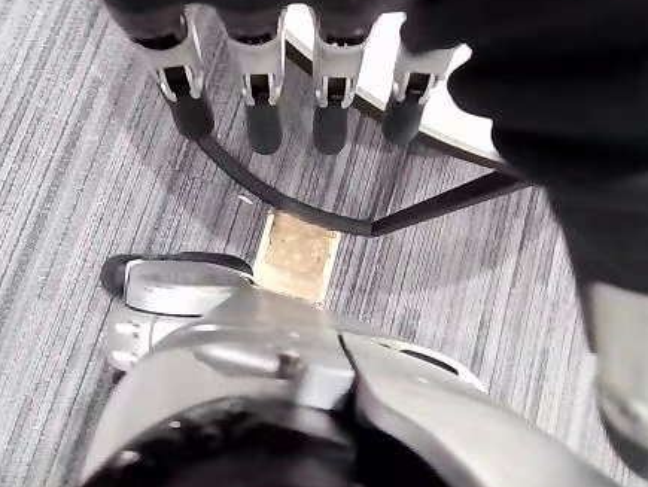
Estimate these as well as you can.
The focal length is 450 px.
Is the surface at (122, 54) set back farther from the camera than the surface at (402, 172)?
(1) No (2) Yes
1
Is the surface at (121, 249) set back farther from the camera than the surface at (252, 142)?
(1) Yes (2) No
1
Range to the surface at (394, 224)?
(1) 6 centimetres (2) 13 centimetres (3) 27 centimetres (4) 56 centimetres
4
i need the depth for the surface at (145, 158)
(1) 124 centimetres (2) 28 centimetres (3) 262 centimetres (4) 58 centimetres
4
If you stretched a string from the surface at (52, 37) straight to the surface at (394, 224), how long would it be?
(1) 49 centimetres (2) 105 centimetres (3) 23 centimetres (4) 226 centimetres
1
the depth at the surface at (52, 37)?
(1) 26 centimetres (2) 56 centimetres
2
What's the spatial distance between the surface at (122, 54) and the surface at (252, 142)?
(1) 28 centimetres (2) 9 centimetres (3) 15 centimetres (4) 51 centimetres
4
